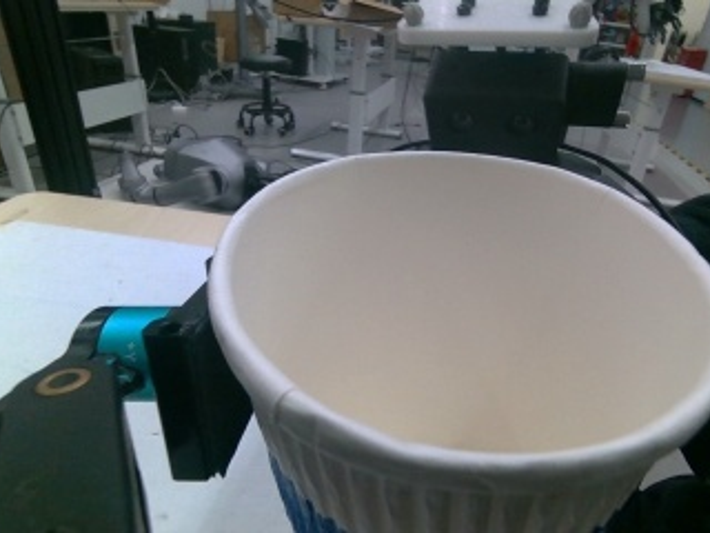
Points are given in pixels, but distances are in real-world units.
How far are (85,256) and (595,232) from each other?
48.6 centimetres

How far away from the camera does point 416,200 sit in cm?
10.2

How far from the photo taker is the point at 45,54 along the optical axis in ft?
3.710

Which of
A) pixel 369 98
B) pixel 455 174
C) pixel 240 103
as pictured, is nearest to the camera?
pixel 455 174

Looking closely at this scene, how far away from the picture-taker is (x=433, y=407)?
0.331 ft

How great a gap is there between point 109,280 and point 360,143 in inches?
93.08

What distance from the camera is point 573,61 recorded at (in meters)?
0.135

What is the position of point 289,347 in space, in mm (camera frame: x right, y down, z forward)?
(-11, 14, 87)

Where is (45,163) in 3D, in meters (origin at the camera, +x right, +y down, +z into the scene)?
(-0.747, -0.251, 1.235)

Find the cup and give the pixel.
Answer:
(473, 334)

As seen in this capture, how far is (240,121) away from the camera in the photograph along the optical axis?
3.131 m

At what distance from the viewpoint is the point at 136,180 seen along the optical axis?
1.952 metres

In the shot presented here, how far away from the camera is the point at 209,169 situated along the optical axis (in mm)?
1837

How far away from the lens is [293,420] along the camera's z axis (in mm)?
53

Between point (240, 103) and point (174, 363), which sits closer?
point (174, 363)

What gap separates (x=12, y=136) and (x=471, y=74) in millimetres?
2165

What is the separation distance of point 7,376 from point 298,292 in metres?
0.333

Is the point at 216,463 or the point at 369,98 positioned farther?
the point at 369,98
